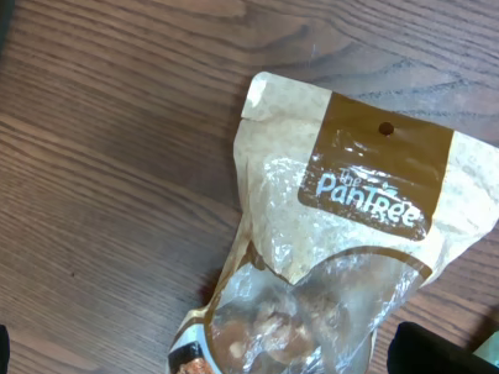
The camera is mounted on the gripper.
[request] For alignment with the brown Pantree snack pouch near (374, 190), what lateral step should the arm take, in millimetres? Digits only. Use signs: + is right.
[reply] +96
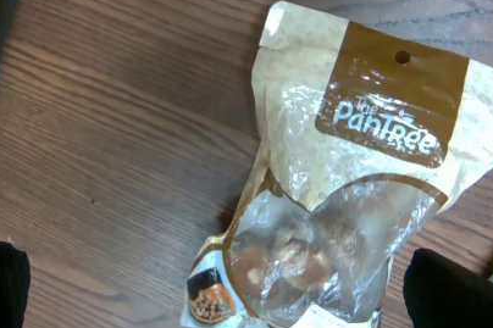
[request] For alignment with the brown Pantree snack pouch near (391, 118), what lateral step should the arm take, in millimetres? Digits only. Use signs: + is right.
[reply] +96
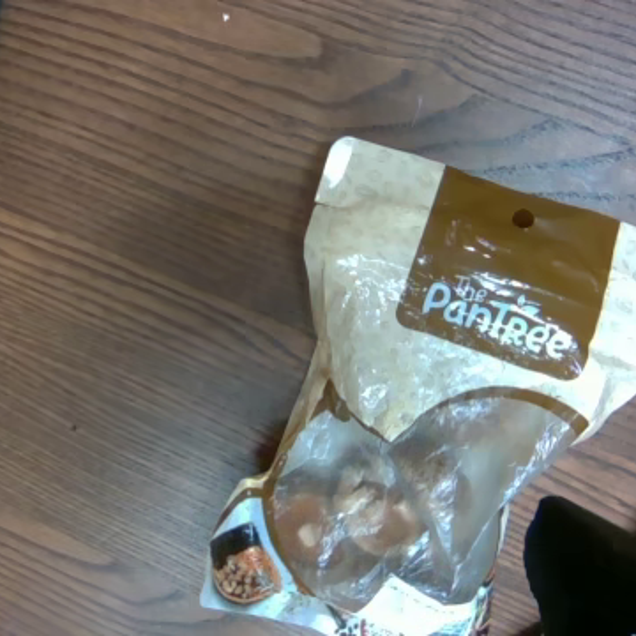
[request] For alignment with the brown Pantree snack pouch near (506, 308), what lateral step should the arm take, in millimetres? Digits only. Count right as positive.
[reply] +96
